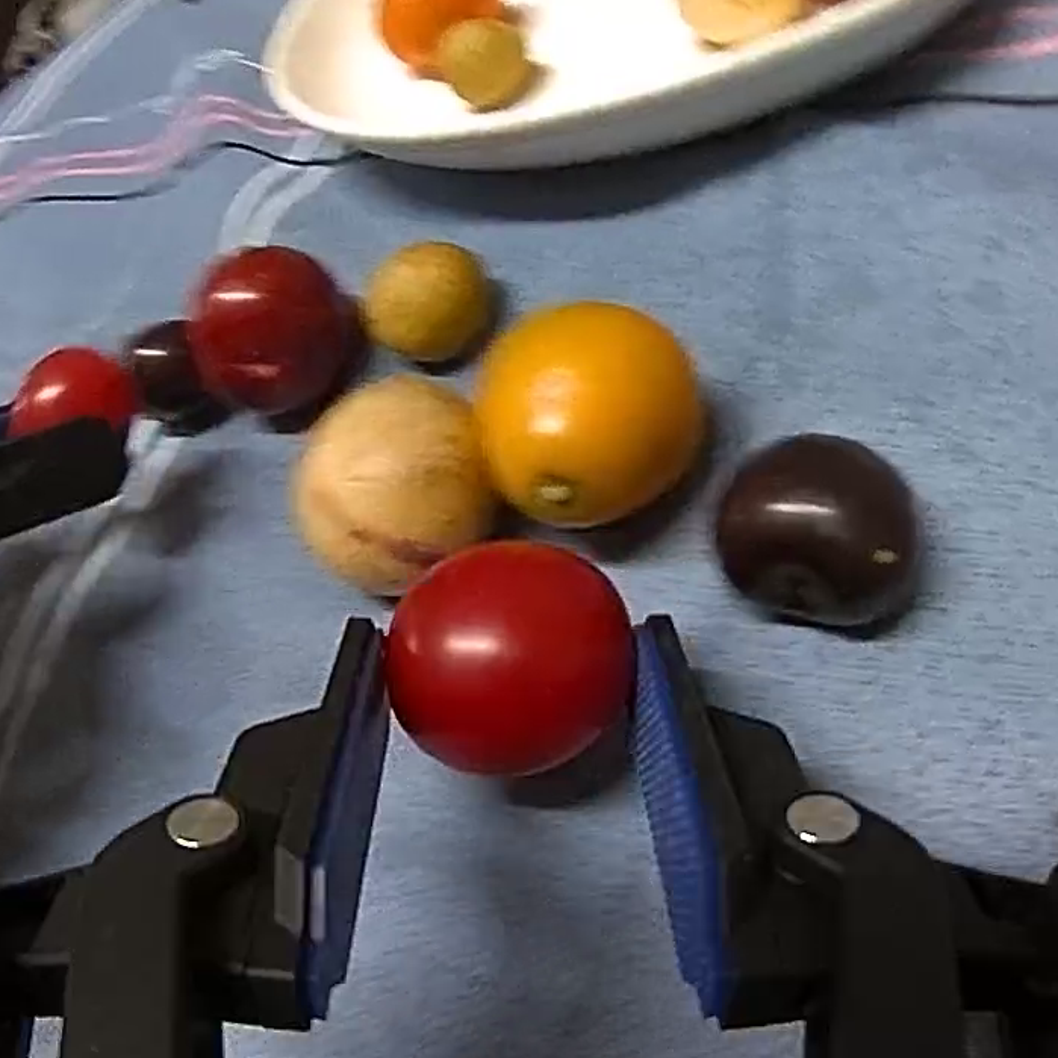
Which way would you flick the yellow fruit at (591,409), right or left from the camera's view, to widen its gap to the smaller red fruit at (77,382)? right
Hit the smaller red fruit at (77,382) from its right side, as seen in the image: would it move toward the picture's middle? no
